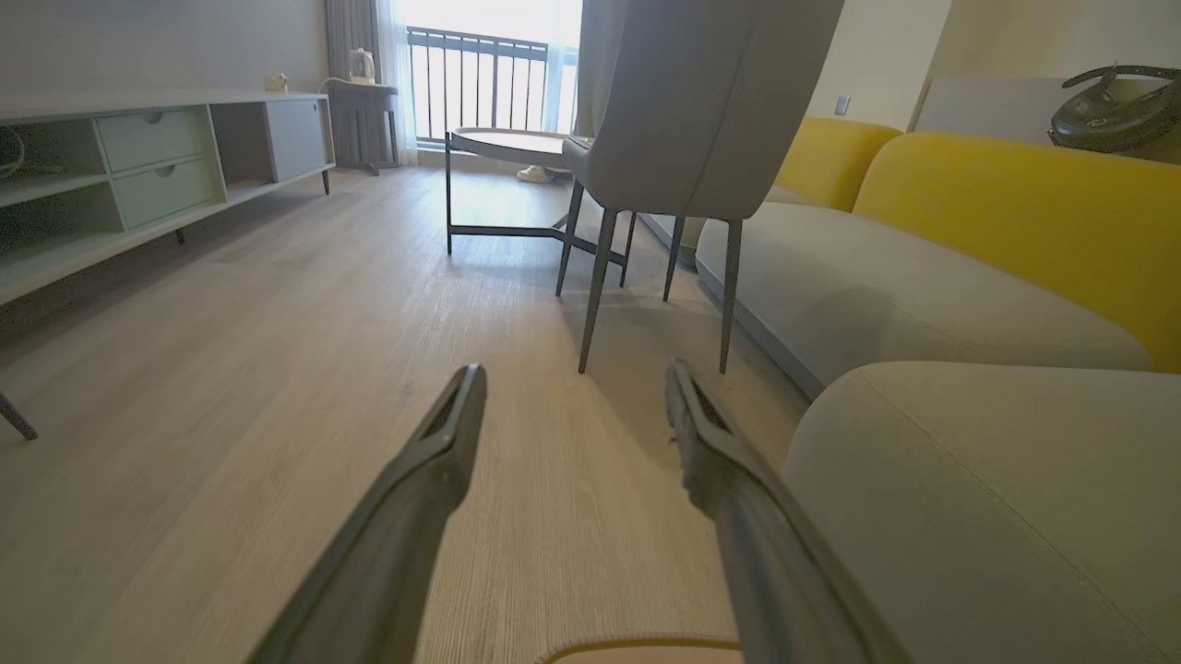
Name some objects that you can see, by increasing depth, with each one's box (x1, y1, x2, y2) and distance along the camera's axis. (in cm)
- gray sofa: [781, 362, 1181, 664], 40.0 cm
- gray chair: [556, 0, 843, 373], 85.8 cm
- gray sofa: [697, 203, 1151, 398], 103.0 cm
- round coffee table: [445, 127, 636, 277], 145.9 cm
- yellow sofa cushion: [776, 118, 901, 211], 201.7 cm
- white electric kettle: [349, 48, 376, 85], 310.4 cm
- gray curtain: [325, 0, 384, 164], 313.1 cm
- dark side table: [328, 80, 398, 175], 329.1 cm
- black metal railing: [407, 28, 578, 143], 368.5 cm

